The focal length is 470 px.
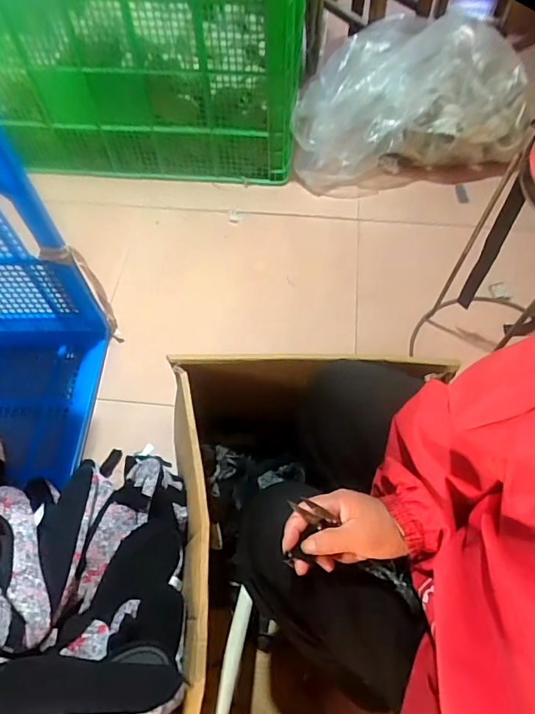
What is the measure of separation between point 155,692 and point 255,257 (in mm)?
1138

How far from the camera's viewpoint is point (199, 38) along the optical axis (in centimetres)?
120.5

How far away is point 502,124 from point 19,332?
1.332m

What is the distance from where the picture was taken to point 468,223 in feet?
4.407

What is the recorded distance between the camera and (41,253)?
0.895m

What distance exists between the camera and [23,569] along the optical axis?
62.8 centimetres

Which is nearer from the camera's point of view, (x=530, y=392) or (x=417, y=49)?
(x=530, y=392)

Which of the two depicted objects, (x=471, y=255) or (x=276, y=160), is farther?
(x=276, y=160)

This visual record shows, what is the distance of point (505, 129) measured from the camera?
1278mm

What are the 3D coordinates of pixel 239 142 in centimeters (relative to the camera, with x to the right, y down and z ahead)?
(-7.8, -59.1, 132.0)

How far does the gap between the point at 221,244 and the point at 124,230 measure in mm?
278

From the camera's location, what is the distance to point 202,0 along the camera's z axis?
1.124 meters

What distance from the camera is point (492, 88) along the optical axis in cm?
125.4

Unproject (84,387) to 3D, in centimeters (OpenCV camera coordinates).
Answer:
(-39.5, 6.6, 100.4)

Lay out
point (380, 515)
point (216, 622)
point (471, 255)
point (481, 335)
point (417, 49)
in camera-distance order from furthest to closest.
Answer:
point (417, 49), point (481, 335), point (471, 255), point (216, 622), point (380, 515)

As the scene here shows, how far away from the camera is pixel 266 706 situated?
722 millimetres

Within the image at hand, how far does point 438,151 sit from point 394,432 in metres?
1.057

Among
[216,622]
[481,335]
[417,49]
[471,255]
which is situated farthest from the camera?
[417,49]

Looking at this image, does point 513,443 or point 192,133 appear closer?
point 513,443

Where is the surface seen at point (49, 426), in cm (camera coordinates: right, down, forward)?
(-46.6, 14.9, 99.3)

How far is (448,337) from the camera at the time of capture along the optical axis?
1082 millimetres

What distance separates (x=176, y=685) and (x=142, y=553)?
0.675ft

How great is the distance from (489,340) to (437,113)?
61.4 cm
